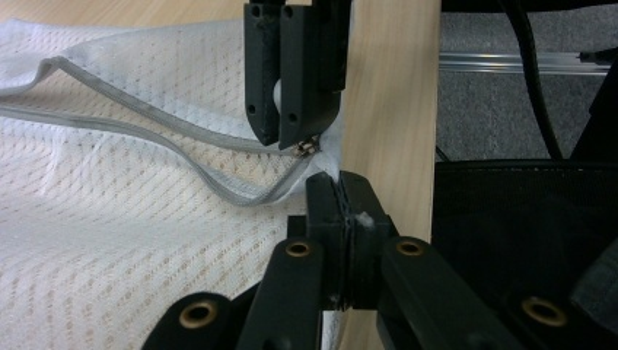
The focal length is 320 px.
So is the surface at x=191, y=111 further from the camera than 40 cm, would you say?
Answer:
Nope.
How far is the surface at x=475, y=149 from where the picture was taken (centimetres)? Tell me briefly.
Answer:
The surface at x=475, y=149 sits about 74.7 cm away.
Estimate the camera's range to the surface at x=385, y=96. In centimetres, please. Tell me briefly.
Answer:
About 15.4 cm.
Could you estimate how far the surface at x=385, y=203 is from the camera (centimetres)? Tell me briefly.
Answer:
Close to 12.2 cm.
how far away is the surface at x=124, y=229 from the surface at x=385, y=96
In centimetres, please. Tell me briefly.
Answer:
Roughly 13.2 cm.
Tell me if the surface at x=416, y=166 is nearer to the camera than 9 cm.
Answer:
Nope.
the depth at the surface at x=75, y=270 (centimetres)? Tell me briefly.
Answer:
It's roughly 11.9 cm from the lens.
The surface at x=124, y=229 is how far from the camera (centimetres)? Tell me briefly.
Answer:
The camera is 13.2 cm from the surface at x=124, y=229.
